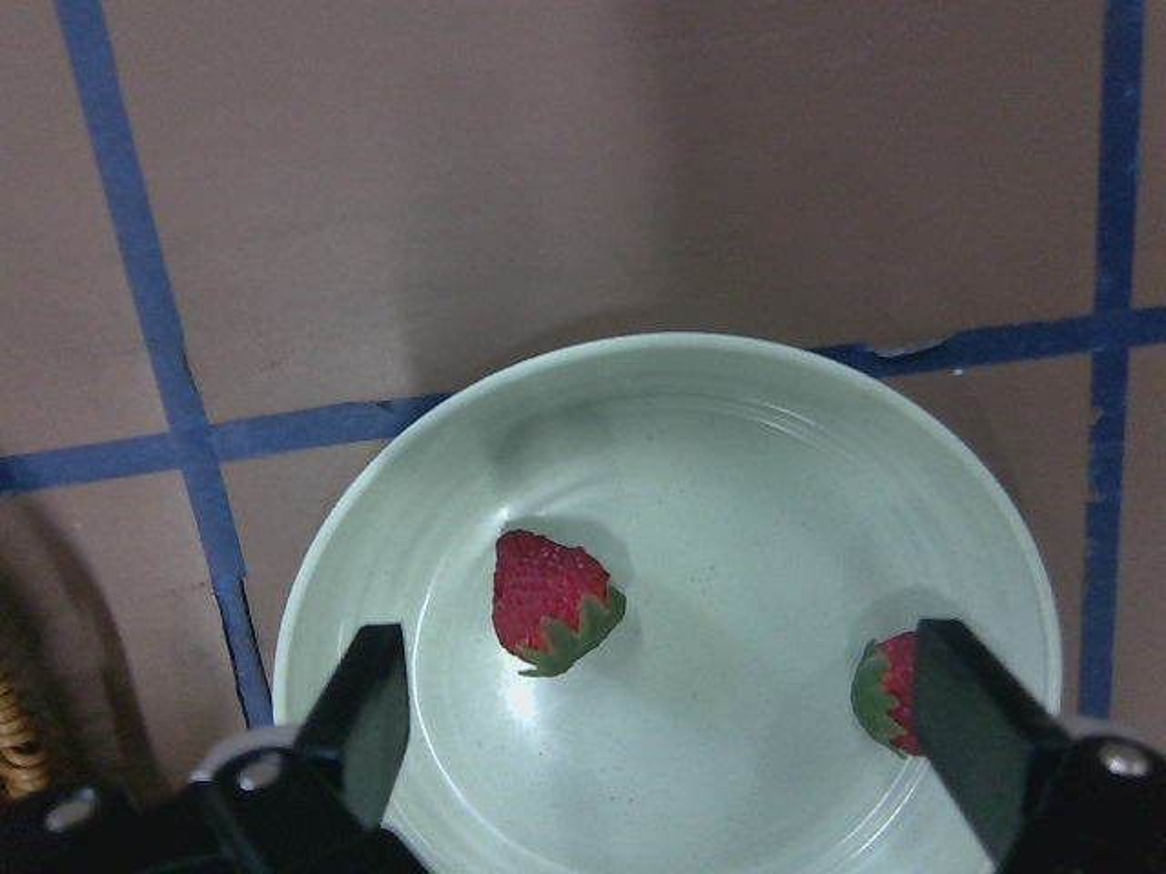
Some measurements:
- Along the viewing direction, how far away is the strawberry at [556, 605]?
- 19.8 cm
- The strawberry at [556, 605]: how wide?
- 2.9 cm
